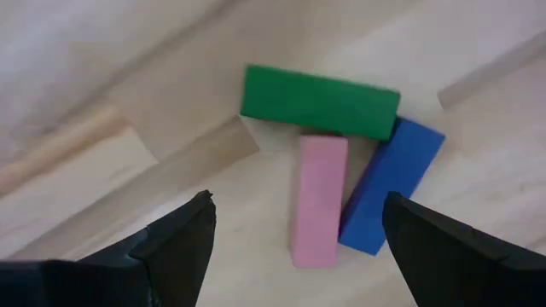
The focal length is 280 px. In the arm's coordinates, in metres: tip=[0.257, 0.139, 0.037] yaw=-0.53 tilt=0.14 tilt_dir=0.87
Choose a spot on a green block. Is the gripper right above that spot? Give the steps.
Green block: at (325, 103)
Going straight down, the gripper lands at: (292, 173)
Error right in the image ≈ 0.014 m
Error up in the image ≈ 0.039 m
Image right, in the arm's axes = (cos(yaw), sin(yaw)) = (cos(-0.53), sin(-0.53)) = (0.863, -0.506)
Image up, in the arm's axes = (-sin(yaw), cos(yaw)) = (0.506, 0.863)
Move = error right × image right + error up × image up = 0.014 × (0.863, -0.506) + 0.039 × (0.506, 0.863) = (0.032, 0.027) m
New position = tip + move = (0.257, 0.139) + (0.032, 0.027) = (0.289, 0.166) m
Distance to move = √(0.032² + 0.027²) = 0.042 m
Lined up (within 0.02 m)? 0.042 ≥ 0.02, so no
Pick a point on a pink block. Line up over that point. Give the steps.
Pink block: at (322, 161)
Going straight down, the gripper lands at: (292, 173)
Error right in the image ≈ 0.014 m
Error up in the image ≈ 0.009 m
Image right, in the arm's axes = (cos(yaw), sin(yaw)) = (cos(-0.53), sin(-0.53)) = (0.863, -0.506)
Image up, in the arm's axes = (-sin(yaw), cos(yaw)) = (0.506, 0.863)
Move = error right × image right + error up × image up = 0.014 × (0.863, -0.506) + 0.009 × (0.506, 0.863) = (0.017, 0.001) m
New position = tip + move = (0.257, 0.139) + (0.017, 0.001) = (0.274, 0.140) m
Distance to move = √(0.017² + 0.001²) = 0.017 m
Already lined up (within 0.02 m)? 0.017 < 0.02, so yes
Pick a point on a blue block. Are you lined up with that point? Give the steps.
Blue block: at (403, 157)
Going straight down, the gripper lands at: (292, 173)
Error right in the image ≈ 0.054 m
Error up in the image ≈ 0.012 m
Image right, in the arm's axes = (cos(yaw), sin(yaw)) = (cos(-0.53), sin(-0.53)) = (0.863, -0.506)
Image up, in the arm's axes = (-sin(yaw), cos(yaw)) = (0.506, 0.863)
Move = error right × image right + error up × image up = 0.054 × (0.863, -0.506) + 0.012 × (0.506, 0.863) = (0.053, -0.017) m
New position = tip + move = (0.257, 0.139) + (0.053, -0.017) = (0.310, 0.122) m
Distance to move = √(0.053² + (-0.017)²) = 0.056 m
Lined up (within 0.02 m)? 0.056 ≥ 0.02, so no
